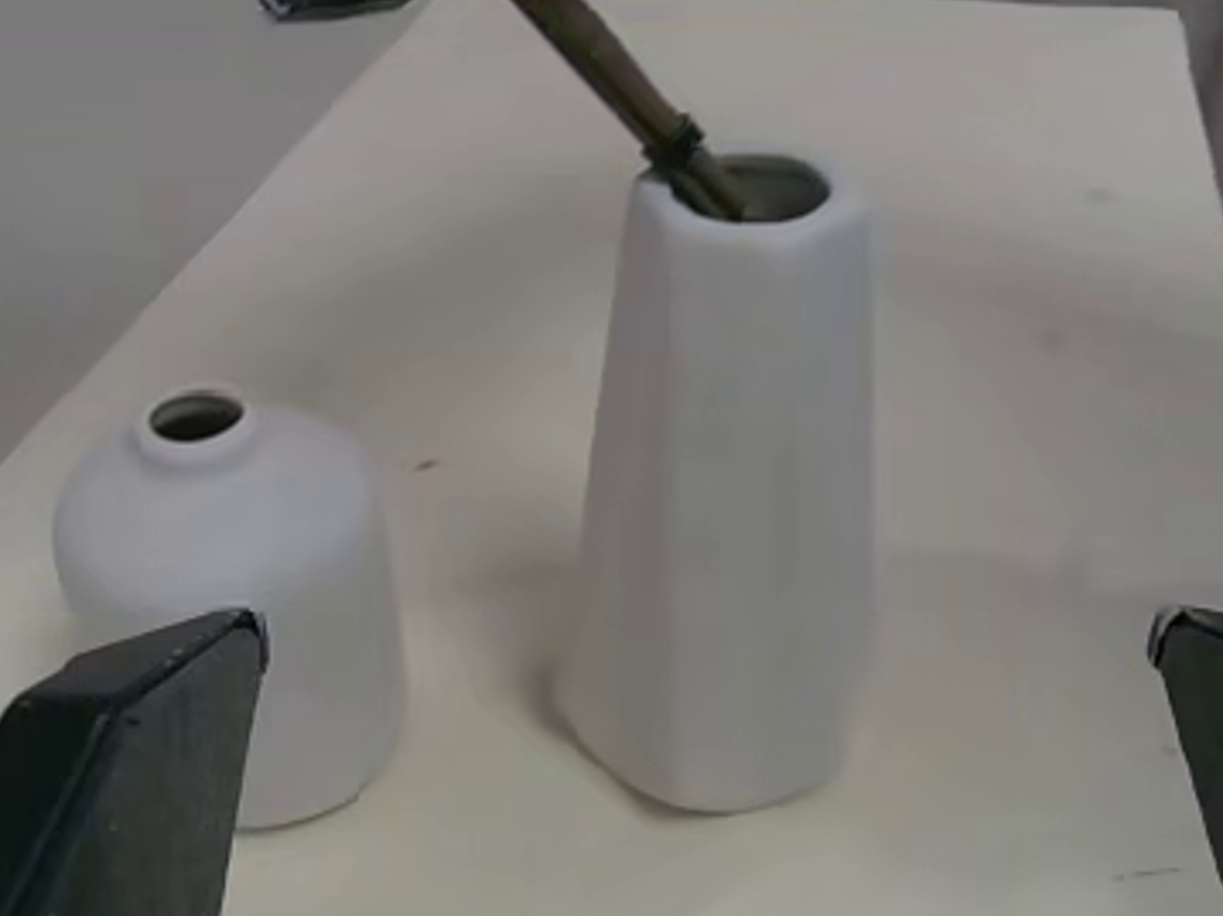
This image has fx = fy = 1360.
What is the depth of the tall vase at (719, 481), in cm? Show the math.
True size ≈ 5.9 cm
Edges: (593, 462), (873, 504)
Size in pixels = √((873 - 593)² + (504 - 462)²) = 283 px
Distance = focal length · true size / size in pixels = 1360 · 5.9 / 283 = 28.4 cm
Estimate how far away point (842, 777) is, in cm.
31.7
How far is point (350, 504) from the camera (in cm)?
28.3
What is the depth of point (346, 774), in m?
0.307
